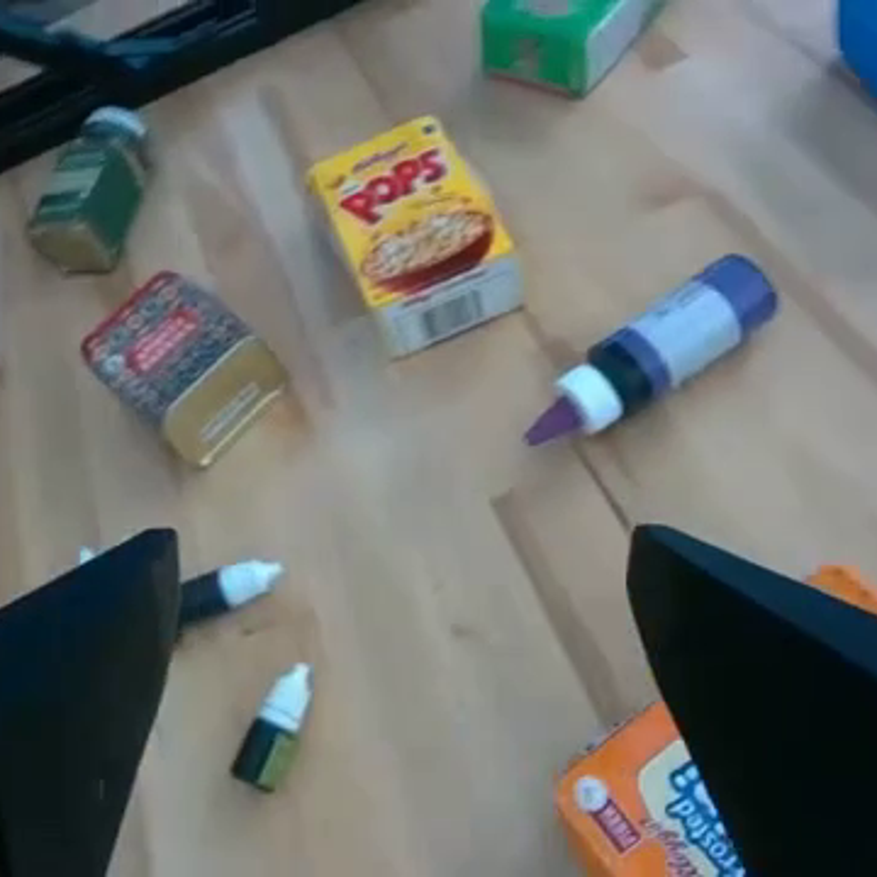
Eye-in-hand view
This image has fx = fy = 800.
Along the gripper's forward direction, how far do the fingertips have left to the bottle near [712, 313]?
22.6cm.

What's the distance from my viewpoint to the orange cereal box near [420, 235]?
37.7cm.

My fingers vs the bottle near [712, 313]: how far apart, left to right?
Right by 13.7cm.

